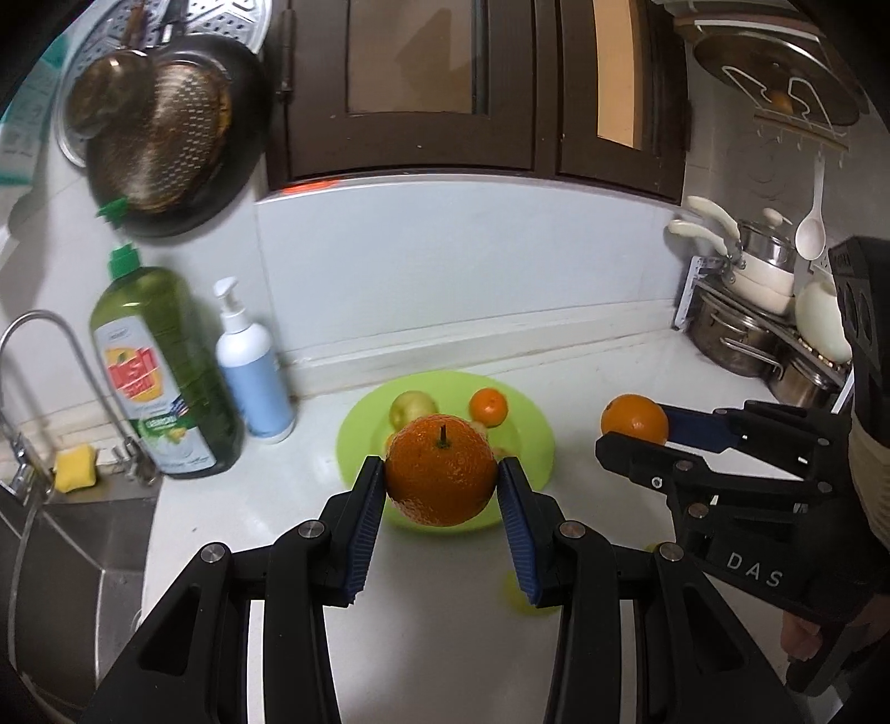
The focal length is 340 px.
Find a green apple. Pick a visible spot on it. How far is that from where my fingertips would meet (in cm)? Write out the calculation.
Where the fingertips would meet: at (440, 467), depth ≈ 13.1 cm
Green apple: at (412, 405), depth ≈ 33.8 cm
Forward = object depth - fingertip depth = 33.8 - 13.1 = 20.7 cm
Right of the fingertips ≈ -2.8 cm
Down from the fingertips ≈ -0.8 cm
Straight-line distance = √(forward² + right² + down²) = √(20.7² + (-2.8)² + (-0.8)²) = 20.9 cm
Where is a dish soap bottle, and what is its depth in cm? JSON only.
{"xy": [245, 355], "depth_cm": 28.5}
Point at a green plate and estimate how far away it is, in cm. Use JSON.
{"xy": [527, 433], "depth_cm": 35.4}
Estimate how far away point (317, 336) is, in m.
0.401
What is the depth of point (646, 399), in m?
0.143
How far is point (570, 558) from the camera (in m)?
0.068
